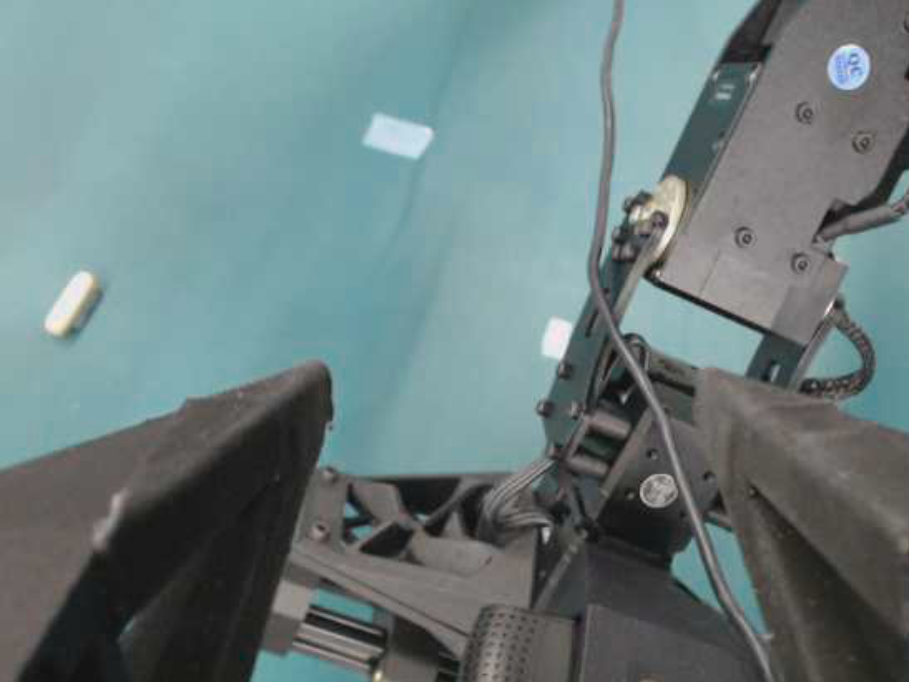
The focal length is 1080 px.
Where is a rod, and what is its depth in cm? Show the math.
Pixel: (72, 301)
Opposite edges: (53, 336), (96, 273)
Apparent size = sqrt((96 - 53)^2 + (336 - 273)^2) = 76 px
True size ≈ 2.9 cm
Depth = focal length * true size / apparent size = 1080 * 2.9 / 76 = 41.2 cm
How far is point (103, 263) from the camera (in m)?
0.410
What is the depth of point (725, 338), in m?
0.485
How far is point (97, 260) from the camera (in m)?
0.410
